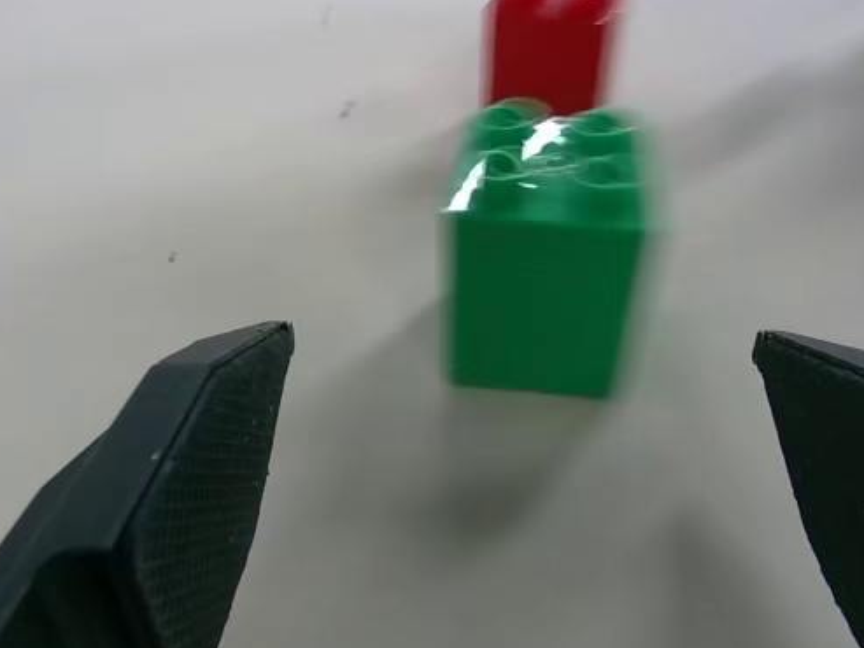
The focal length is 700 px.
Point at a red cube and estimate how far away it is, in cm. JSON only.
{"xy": [554, 30], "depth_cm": 17.6}
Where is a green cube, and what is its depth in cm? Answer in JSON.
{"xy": [547, 247], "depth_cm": 10.9}
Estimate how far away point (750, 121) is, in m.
0.20
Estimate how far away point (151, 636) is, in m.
0.06
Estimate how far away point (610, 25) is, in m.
0.17
